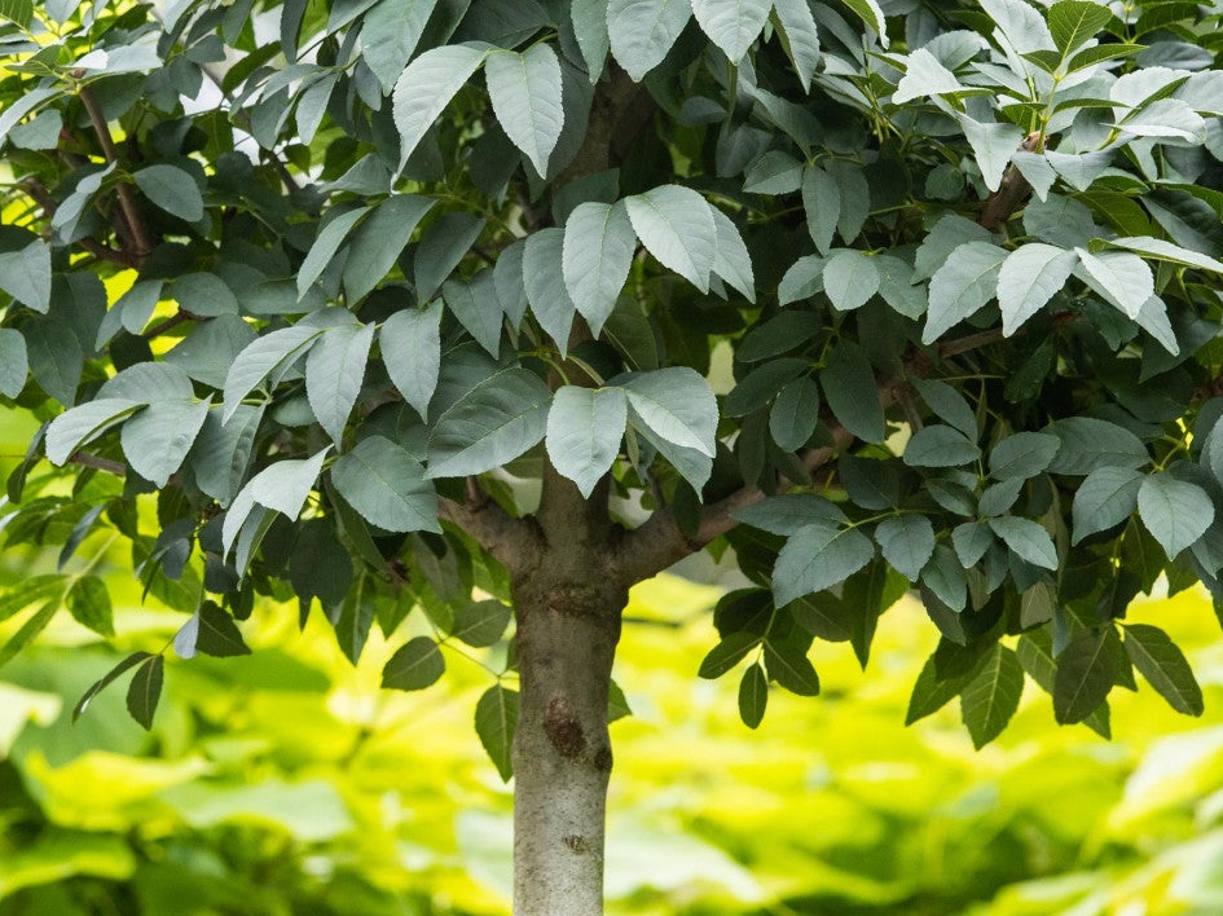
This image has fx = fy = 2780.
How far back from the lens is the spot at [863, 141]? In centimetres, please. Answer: Roughly 131 cm.
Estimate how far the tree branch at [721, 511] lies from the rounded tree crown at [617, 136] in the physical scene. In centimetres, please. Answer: It comes to 20 cm.
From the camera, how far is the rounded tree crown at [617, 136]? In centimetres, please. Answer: The camera is 141 cm from the rounded tree crown at [617, 136].
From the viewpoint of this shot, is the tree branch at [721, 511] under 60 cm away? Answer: no
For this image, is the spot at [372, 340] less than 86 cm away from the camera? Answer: no
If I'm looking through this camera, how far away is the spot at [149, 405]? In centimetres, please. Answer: The depth is 127 cm.
